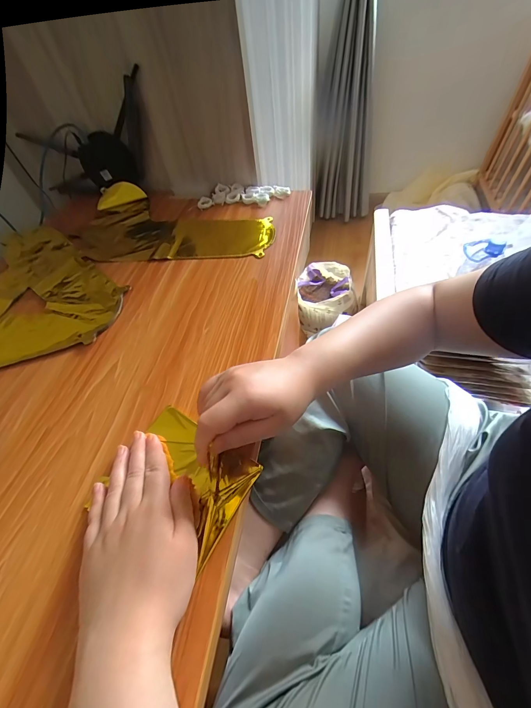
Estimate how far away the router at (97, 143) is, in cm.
60.7
